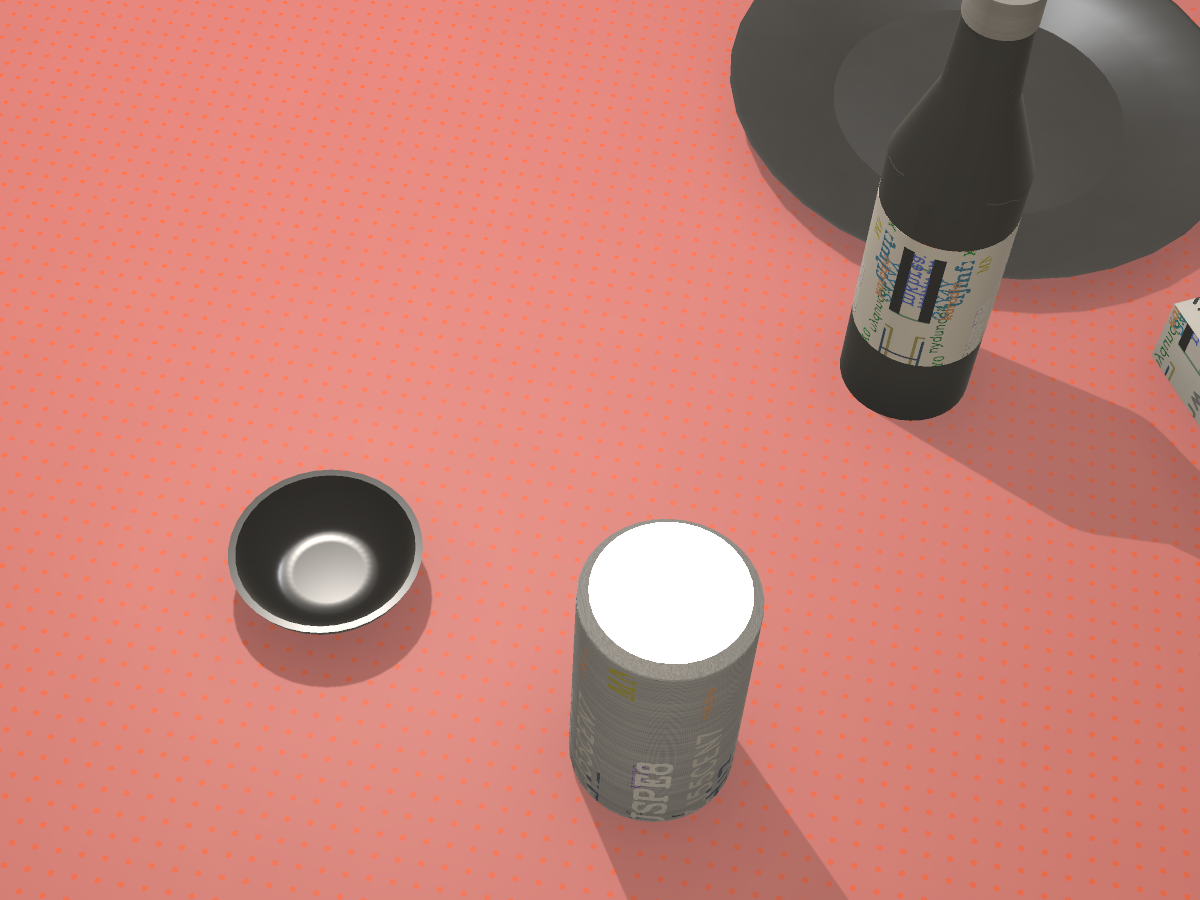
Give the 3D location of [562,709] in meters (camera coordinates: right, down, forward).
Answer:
(-0.015, 0.106, 0.759)

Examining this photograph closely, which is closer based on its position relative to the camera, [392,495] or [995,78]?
[995,78]

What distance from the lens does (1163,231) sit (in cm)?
90.2

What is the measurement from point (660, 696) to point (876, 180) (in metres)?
0.381

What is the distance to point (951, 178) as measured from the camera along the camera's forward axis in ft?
2.405

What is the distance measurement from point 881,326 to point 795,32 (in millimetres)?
241

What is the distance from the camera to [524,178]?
3.057ft

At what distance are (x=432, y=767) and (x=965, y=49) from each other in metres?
0.346

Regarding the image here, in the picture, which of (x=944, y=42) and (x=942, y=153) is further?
(x=944, y=42)

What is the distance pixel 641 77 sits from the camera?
97.8 cm

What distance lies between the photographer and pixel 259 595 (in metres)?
0.771

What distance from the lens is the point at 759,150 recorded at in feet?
3.027

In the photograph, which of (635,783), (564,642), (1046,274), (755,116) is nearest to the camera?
(635,783)

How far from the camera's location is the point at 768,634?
0.783 meters

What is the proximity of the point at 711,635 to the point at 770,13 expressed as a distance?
45.6 centimetres

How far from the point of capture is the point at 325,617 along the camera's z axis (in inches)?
30.49

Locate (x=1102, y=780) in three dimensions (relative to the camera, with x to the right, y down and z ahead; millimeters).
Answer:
(202, 133, 749)
